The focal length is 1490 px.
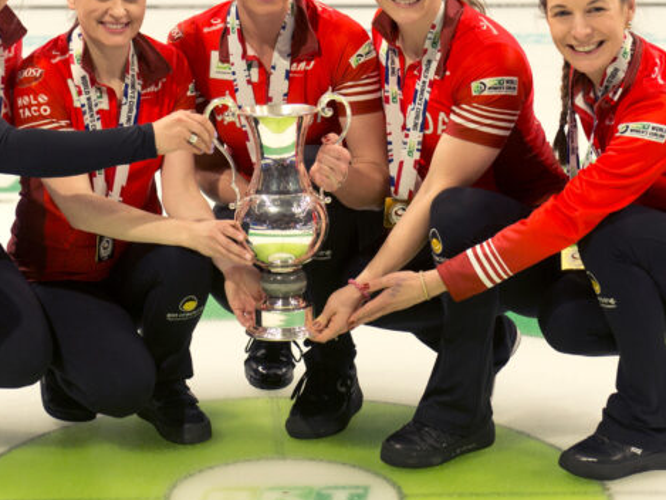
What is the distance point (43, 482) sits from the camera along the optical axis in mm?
3211

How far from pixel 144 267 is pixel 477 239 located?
773mm

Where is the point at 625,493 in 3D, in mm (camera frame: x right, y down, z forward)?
(620, 516, 3193)

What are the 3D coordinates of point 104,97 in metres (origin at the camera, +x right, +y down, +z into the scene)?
(-0.52, -0.35, 3.36)

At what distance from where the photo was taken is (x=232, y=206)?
3668 mm

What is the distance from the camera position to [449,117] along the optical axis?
11.1 feet

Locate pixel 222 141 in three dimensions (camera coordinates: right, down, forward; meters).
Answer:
(-0.28, -0.27, 3.68)

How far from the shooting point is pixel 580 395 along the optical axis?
3.76 metres

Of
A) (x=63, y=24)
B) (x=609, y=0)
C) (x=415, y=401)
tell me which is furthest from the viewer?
(x=63, y=24)

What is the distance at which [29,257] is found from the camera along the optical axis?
3.50 meters

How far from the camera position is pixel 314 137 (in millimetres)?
3642

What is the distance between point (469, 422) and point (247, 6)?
1112 mm

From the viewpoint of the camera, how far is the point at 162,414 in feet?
11.3

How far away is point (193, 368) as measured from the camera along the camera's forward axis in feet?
12.8

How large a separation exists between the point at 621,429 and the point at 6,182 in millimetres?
3038

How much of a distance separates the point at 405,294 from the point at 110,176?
758 mm

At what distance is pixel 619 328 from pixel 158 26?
16.6 ft

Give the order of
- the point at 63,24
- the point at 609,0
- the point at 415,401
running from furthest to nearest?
the point at 63,24 > the point at 415,401 > the point at 609,0

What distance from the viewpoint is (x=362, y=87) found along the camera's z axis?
3.56 metres

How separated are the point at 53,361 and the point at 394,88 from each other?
3.31 ft

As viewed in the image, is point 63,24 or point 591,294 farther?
point 63,24

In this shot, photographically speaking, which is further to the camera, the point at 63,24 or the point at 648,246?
the point at 63,24
